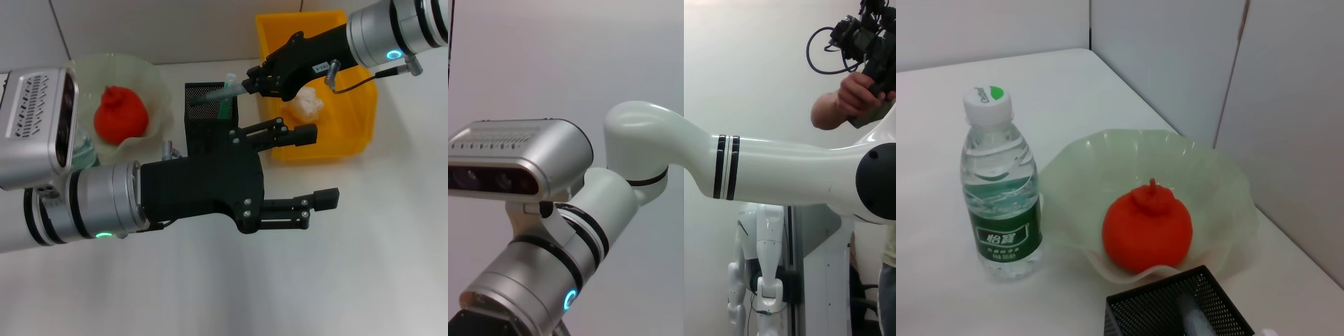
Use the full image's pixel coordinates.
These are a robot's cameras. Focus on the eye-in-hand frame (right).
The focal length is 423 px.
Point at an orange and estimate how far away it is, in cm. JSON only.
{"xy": [1148, 228], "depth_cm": 38.6}
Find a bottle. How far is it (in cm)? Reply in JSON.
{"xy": [1001, 186], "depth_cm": 32.7}
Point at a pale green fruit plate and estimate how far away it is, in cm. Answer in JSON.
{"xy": [1210, 174], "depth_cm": 47.1}
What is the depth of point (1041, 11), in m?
0.747
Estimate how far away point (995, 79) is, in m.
0.697
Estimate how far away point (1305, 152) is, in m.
0.409
